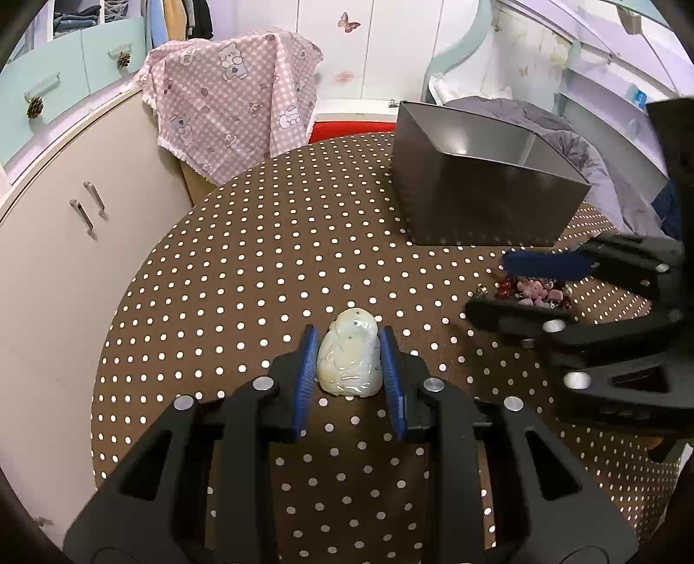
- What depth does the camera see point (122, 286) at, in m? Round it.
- The depth is 0.54 meters.
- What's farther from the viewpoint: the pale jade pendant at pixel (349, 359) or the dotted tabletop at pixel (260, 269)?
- That's the dotted tabletop.
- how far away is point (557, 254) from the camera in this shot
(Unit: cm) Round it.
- About 11 centimeters from the camera.
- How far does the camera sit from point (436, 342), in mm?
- Its depth is about 128 millimeters.
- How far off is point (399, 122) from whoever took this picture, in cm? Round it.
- I'd say 18 centimeters.
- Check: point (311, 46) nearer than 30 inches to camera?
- Nope.
